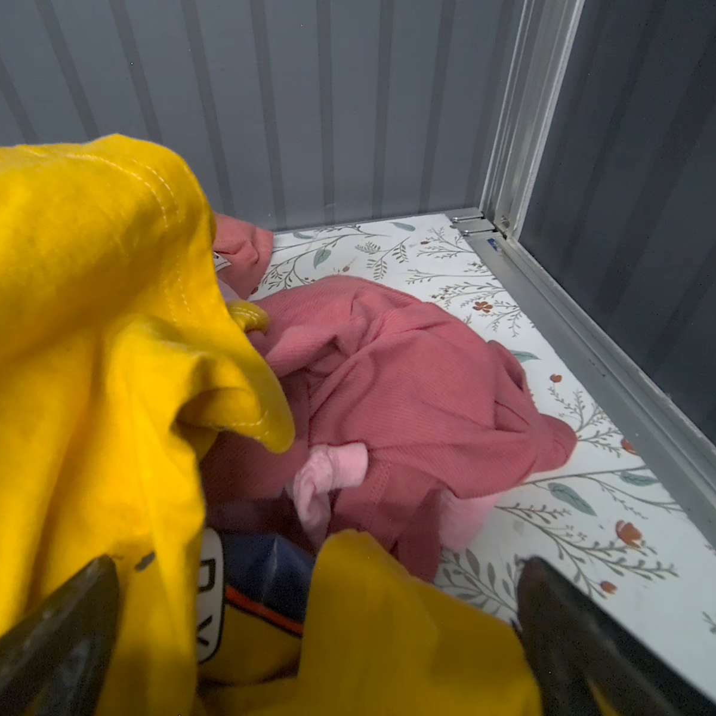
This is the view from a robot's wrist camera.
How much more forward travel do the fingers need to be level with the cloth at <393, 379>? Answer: 4.0in
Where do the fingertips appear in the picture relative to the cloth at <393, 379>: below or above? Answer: below
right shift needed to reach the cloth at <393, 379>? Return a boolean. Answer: true
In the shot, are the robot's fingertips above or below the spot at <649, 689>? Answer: above
